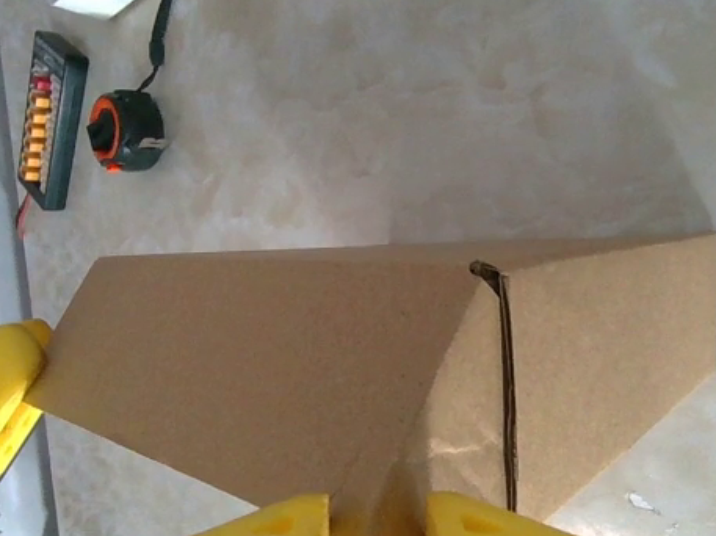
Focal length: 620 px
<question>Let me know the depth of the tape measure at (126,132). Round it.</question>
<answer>It's roughly 43 cm from the lens.</answer>
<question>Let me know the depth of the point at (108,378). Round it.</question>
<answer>It's roughly 16 cm from the lens.</answer>
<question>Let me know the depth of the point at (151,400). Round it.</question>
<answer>It's roughly 14 cm from the lens.</answer>
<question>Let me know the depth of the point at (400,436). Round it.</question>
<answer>It's roughly 9 cm from the lens.</answer>
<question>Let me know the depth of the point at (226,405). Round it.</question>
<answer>It's roughly 12 cm from the lens.</answer>
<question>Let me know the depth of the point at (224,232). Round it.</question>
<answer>It's roughly 41 cm from the lens.</answer>
